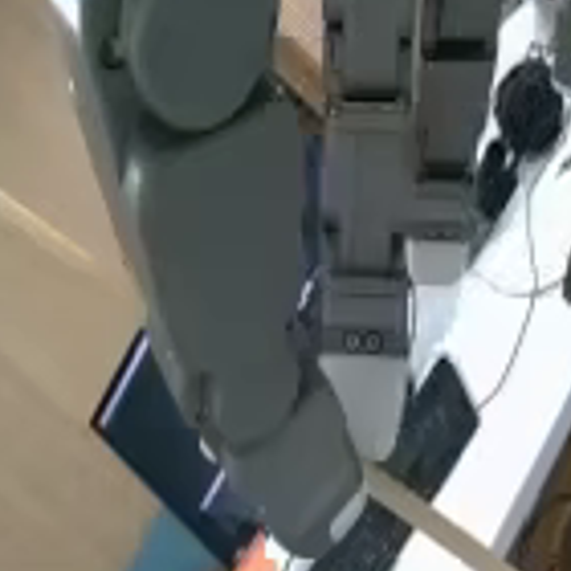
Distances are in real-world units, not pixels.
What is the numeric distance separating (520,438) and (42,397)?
263.8 cm

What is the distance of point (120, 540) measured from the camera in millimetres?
2846

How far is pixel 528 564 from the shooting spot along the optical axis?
1.529m

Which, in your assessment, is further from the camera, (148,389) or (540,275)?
(148,389)

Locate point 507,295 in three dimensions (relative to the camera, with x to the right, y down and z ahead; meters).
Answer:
(0.308, 0.011, 0.752)

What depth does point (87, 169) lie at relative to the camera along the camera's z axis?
2778 millimetres

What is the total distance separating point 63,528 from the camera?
9.286 feet

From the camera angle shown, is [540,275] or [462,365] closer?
[540,275]

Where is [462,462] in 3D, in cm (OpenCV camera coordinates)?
(21.3, 16.0, 66.5)

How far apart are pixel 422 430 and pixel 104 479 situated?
2.383 metres

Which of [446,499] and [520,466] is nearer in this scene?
[520,466]

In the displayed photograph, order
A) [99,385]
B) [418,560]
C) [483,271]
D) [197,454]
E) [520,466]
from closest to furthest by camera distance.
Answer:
[520,466], [418,560], [483,271], [197,454], [99,385]

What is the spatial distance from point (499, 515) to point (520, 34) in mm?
729

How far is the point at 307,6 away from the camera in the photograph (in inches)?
103.32

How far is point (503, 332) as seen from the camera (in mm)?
715

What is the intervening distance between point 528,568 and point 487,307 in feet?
3.279

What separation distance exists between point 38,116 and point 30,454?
121.8 centimetres

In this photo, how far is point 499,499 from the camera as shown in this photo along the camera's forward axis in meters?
0.572

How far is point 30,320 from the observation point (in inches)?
109.74

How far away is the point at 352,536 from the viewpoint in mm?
806

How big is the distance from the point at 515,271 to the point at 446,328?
0.155 m

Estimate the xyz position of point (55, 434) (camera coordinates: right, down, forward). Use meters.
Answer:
(-1.092, 0.530, 2.813)

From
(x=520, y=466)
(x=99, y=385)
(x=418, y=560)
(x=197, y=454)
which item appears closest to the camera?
(x=520, y=466)
